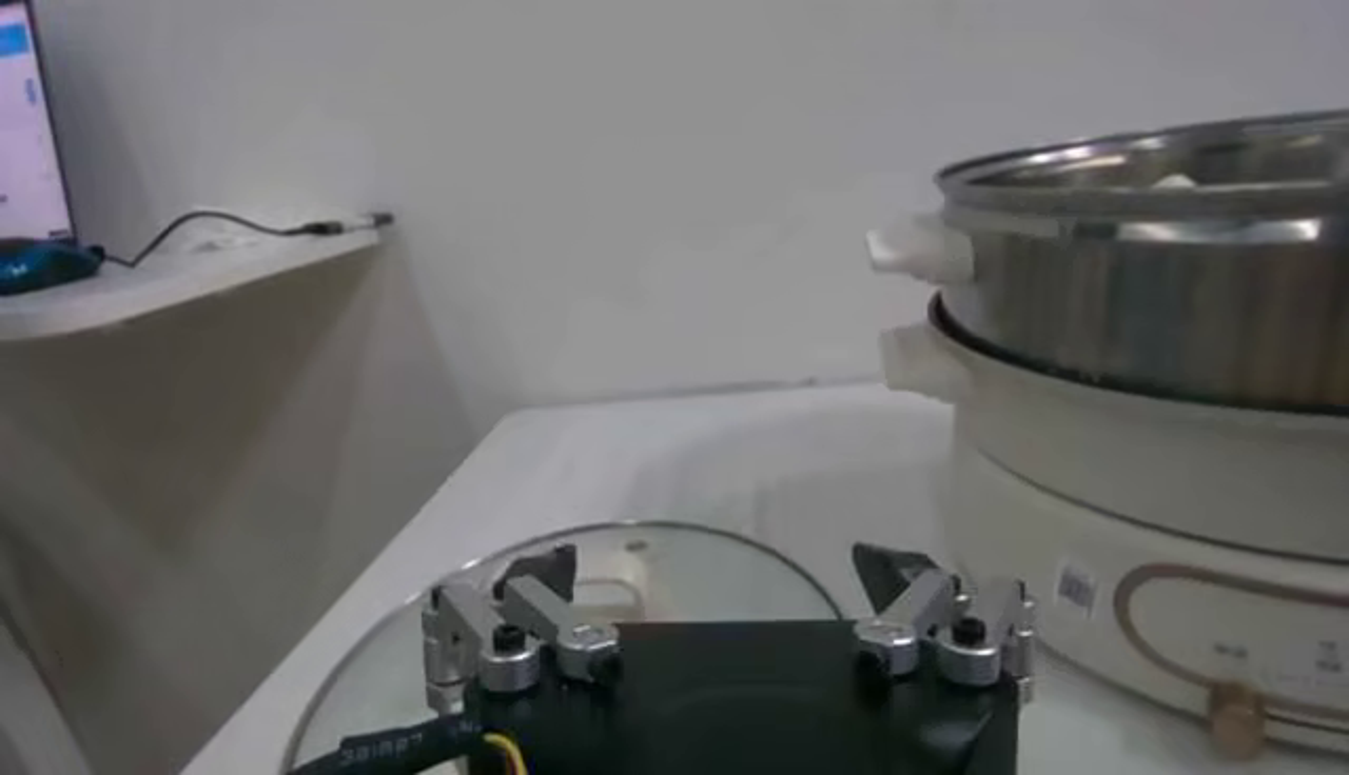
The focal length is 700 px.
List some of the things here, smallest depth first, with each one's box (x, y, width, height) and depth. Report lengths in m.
1. metal steamer pot: [868, 112, 481, 303], 0.228 m
2. white electric cooker: [868, 114, 481, 644], 0.251 m
3. glass pot lid: [285, 522, 556, 249], 0.334 m
4. blue computer mouse: [0, 238, 105, 59], 0.510 m

